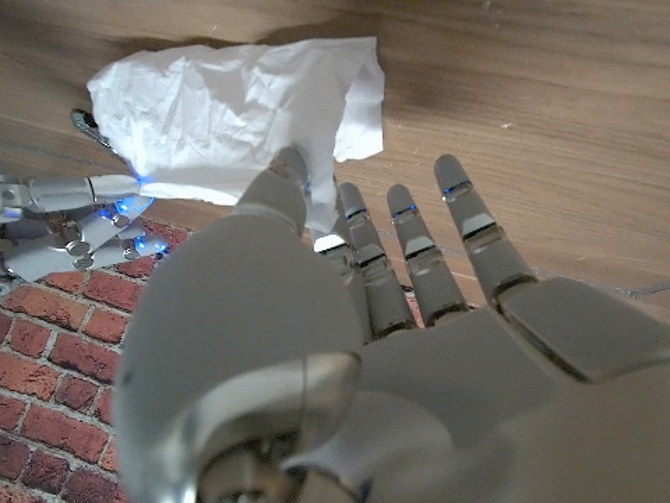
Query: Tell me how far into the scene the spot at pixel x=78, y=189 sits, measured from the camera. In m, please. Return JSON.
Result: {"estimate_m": 0.213}
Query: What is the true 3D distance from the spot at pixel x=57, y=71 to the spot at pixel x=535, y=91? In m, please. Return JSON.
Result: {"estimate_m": 0.377}
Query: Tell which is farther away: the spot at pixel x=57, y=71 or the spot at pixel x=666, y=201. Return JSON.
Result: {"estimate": "spot at pixel x=57, y=71"}
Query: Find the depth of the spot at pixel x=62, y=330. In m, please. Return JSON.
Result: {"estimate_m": 0.722}
